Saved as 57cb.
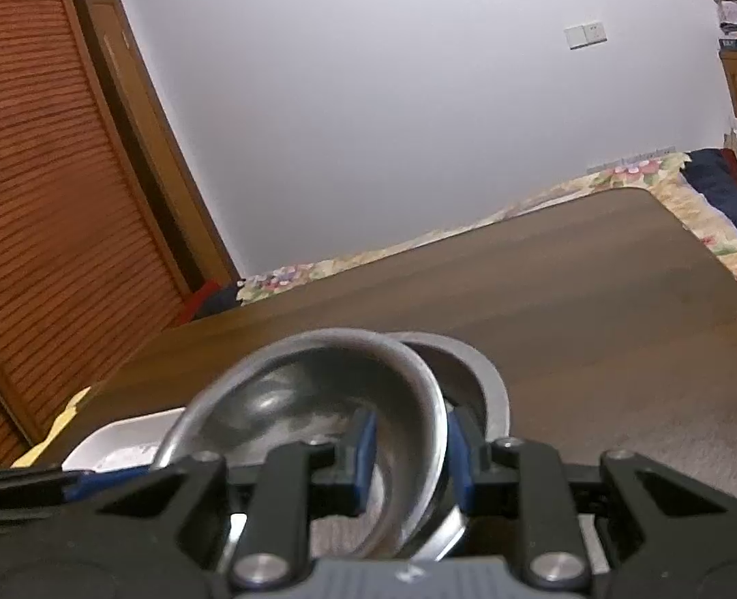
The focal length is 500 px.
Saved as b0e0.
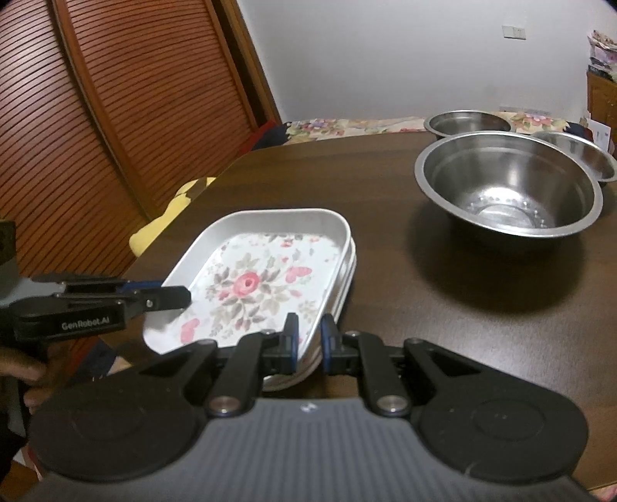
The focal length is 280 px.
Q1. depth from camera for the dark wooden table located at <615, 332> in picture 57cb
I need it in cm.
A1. Approximately 26.2 centimeters.

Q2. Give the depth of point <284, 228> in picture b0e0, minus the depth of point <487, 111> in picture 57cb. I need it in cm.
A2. -177.8 centimeters.

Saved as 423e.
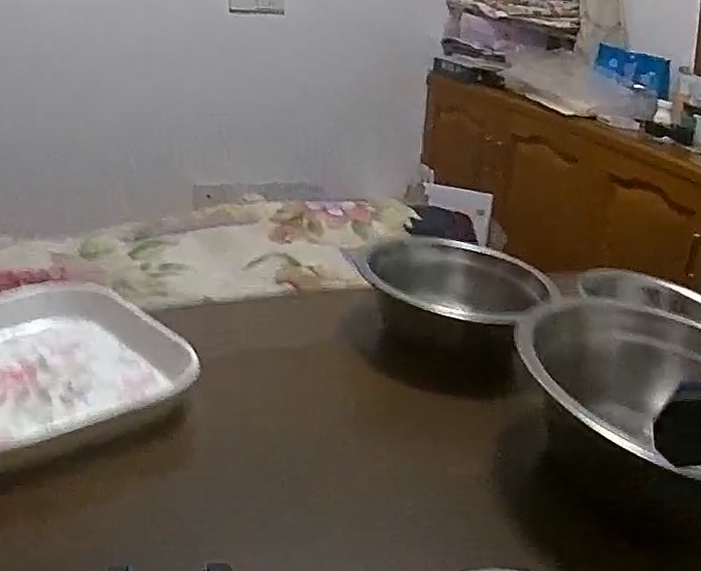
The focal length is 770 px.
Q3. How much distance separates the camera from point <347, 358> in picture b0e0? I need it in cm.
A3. Approximately 9.5 centimeters.

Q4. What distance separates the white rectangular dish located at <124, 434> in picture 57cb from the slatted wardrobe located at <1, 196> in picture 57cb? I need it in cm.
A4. Approximately 92.9 centimeters.

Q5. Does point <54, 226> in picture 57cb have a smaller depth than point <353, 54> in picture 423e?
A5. Yes.

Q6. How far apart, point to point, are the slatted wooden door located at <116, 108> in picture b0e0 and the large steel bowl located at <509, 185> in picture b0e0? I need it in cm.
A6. Approximately 99.9 centimeters.

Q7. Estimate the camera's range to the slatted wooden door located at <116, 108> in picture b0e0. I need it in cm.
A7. Approximately 65.7 centimeters.

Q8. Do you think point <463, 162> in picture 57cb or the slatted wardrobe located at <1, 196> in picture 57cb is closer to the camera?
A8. The slatted wardrobe located at <1, 196> in picture 57cb.

